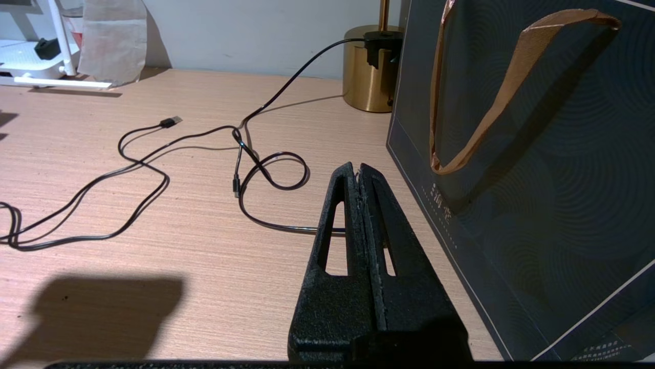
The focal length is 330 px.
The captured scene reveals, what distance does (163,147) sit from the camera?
0.46 metres

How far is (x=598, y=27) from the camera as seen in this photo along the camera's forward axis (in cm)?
15.8

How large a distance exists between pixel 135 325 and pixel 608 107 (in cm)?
36.4

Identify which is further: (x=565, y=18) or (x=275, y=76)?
(x=275, y=76)

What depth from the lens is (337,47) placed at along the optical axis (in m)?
0.59

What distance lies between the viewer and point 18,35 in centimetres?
64.2

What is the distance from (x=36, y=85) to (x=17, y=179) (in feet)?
0.83

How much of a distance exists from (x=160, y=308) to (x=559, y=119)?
33.7cm

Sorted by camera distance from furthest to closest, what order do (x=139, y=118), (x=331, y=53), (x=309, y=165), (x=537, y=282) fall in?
(x=331, y=53)
(x=139, y=118)
(x=309, y=165)
(x=537, y=282)

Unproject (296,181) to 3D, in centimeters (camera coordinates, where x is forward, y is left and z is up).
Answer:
(42.2, 4.0, 0.6)

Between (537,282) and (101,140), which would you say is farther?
(101,140)

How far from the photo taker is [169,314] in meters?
0.29

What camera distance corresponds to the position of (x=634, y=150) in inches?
5.99

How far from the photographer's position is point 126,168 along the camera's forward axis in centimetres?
42.9

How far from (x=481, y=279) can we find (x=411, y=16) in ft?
0.87

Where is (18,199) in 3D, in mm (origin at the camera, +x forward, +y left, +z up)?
(391, 366, -16)

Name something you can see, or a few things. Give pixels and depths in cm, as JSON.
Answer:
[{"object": "dark bag", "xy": [537, 153], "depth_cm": 20.7}]

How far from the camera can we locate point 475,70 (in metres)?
0.25
